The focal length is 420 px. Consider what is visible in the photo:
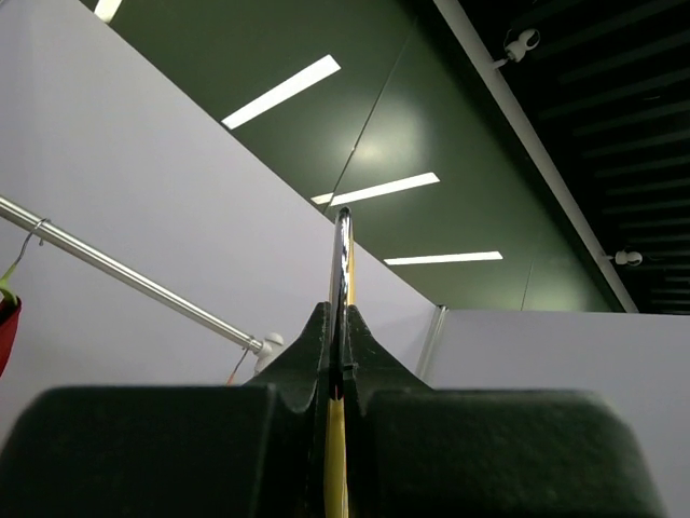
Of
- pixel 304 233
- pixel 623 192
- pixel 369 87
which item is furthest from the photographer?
pixel 623 192

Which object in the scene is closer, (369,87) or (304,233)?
(304,233)

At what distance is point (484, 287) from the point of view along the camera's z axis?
2103 mm

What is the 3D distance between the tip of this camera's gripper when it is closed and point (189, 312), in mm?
467

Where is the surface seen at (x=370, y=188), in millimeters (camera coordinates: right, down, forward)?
(87, -274, 1545)

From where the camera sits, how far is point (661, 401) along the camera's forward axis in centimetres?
81.0

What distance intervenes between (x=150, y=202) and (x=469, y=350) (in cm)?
88.6

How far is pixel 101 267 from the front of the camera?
49.4cm

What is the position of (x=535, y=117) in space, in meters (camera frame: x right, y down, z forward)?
(0.959, -0.741, 2.119)

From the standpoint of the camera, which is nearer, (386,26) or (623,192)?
(386,26)

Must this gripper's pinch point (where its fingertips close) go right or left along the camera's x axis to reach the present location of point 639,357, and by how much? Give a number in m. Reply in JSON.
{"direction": "right", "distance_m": 0.614}

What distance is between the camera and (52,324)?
653mm

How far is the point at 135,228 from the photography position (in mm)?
740

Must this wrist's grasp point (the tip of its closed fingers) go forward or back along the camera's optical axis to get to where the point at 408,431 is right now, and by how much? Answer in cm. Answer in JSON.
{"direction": "back", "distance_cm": 11.7}

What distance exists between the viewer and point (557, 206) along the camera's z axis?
2.526m

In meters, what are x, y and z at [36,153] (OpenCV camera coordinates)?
(-0.486, -0.171, 0.650)

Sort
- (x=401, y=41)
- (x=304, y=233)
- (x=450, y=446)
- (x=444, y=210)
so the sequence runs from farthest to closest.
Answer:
(x=444, y=210) → (x=401, y=41) → (x=304, y=233) → (x=450, y=446)

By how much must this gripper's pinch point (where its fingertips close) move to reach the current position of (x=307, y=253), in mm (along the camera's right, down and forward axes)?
(-89, -42, 839)

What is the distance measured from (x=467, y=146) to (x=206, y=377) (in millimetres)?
1631

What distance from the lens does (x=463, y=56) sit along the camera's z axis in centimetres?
196.6

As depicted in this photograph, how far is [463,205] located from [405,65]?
26.26 inches

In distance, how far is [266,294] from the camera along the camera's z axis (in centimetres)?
91.2

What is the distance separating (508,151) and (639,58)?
66.9 centimetres

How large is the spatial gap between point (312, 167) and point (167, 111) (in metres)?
0.619

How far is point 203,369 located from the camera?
81.0cm

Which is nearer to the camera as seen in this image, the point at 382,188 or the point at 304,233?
the point at 304,233

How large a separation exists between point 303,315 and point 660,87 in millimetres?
1874
